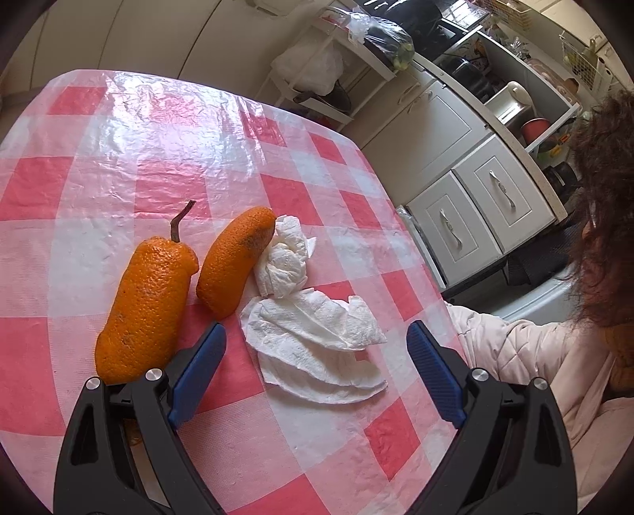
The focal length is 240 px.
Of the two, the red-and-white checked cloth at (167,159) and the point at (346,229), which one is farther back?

The point at (346,229).

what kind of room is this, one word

Kitchen

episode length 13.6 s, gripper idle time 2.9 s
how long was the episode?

13.6 s

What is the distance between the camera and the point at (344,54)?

65.2 cm.

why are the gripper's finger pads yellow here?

They aren't yellow, the finger pads are blue.

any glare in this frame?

Yes, there are shiny reflections on the plastic-looking table cover, mostly toward its far side.

